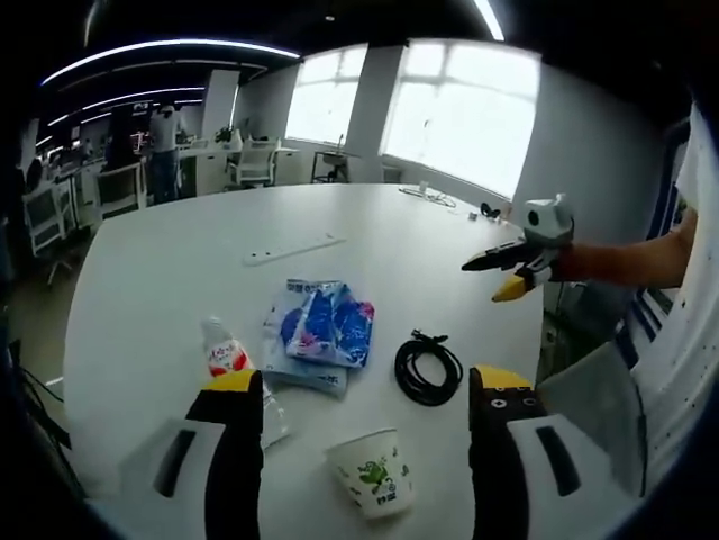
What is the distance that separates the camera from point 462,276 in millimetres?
616

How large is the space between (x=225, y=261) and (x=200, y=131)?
19.301ft

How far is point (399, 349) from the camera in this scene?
33.6cm

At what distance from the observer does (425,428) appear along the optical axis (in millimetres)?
235

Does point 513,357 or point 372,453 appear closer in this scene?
point 372,453

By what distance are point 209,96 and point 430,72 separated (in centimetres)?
482.7

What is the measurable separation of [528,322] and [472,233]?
2.072 feet

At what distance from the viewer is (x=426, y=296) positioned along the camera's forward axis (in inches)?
19.31

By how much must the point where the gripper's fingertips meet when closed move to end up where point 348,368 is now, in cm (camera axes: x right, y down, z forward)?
(-2.0, 8.2, 16.8)

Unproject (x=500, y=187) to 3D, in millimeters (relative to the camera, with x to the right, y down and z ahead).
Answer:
(1386, -828, 2057)

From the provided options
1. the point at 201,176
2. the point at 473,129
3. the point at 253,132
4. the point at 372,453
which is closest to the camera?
the point at 372,453

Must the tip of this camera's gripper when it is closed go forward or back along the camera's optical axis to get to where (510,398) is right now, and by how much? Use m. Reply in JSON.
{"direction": "back", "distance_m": 0.054}

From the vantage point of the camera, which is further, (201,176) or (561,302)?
(201,176)

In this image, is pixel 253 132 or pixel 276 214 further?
pixel 253 132

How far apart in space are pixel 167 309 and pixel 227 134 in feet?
11.161

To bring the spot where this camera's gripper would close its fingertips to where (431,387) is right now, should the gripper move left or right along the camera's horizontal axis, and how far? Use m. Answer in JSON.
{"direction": "right", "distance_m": 0.091}

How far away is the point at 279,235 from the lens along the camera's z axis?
1.951 feet

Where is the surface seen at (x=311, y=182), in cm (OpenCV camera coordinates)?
(-78.5, -122.7, 321.2)

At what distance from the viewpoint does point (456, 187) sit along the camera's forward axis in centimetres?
234.3

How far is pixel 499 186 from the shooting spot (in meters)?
2.064

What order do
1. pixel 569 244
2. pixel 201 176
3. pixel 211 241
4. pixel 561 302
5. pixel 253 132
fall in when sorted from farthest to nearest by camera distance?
1. pixel 253 132
2. pixel 201 176
3. pixel 561 302
4. pixel 211 241
5. pixel 569 244

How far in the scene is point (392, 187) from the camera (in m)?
1.617

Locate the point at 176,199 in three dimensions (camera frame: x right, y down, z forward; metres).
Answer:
(-2.145, -0.771, 1.966)

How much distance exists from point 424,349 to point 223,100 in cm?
632.0

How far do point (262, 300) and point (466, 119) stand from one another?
267.5 cm

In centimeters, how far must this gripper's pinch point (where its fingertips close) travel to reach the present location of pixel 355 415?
16.7

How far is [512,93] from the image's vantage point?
5.195 ft
